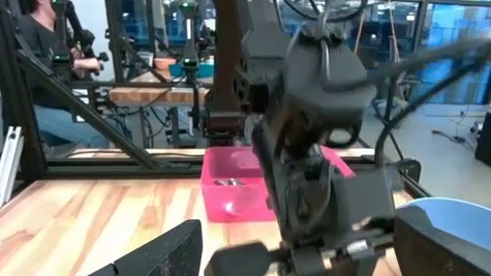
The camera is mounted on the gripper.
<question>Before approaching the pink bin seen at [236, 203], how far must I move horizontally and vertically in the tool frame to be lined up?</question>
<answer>7.1 centimeters to the left, then 16.2 centimeters down</answer>
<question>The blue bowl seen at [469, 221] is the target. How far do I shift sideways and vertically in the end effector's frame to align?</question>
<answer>25.8 centimeters to the right, then 16.2 centimeters down</answer>
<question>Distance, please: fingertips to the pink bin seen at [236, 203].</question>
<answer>41.8 centimeters</answer>
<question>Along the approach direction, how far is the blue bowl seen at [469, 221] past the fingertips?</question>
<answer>31.6 centimeters</answer>
